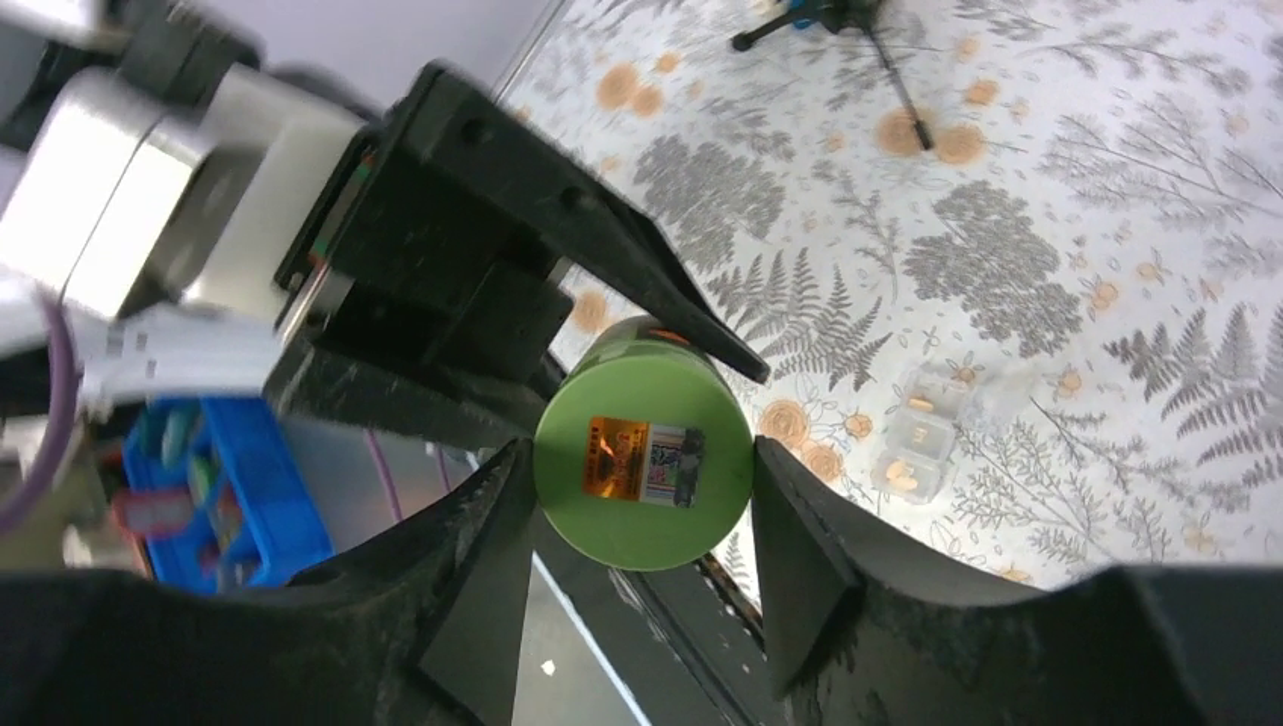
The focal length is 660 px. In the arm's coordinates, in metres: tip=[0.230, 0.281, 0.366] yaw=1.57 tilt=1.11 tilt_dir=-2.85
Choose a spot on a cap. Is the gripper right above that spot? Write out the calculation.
Cap: pixel (605, 516)
Going straight down, the gripper lands at: (913, 464)
Offset right in the image: about -0.004 m
Offset up in the image: about -0.014 m
Image right, in the arm's axes = (cos(yaw), sin(yaw)) = (cos(1.57), sin(1.57)) = (0.001, 1.000)
Image up, in the arm's axes = (-sin(yaw), cos(yaw)) = (-1.000, 0.001)
Move = offset right * image right + offset up * image up = -0.004 * (0.001, 1.000) + (-0.014) * (-1.000, 0.001) = (0.014, -0.004) m
Target = tip + move = (0.230, 0.281) + (0.014, -0.004) = (0.244, 0.277) m
Length of the move = sqrt(0.014^2 + (-0.004)^2) = 0.015 m
Lined up (within 0.02 m)? 0.015 < 0.02, so yes
